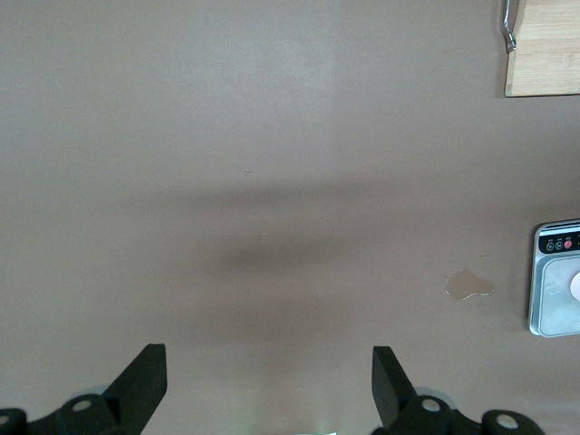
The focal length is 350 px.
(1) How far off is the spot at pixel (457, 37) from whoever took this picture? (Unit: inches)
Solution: 19.1 in
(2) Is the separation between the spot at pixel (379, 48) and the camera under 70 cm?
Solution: Yes
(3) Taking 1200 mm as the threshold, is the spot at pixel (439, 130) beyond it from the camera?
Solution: No
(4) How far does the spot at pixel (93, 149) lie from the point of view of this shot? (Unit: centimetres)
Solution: 49.9 cm
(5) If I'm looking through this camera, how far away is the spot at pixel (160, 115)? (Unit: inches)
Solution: 19.3 in
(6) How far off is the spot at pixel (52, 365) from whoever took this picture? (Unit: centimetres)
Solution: 59.0 cm
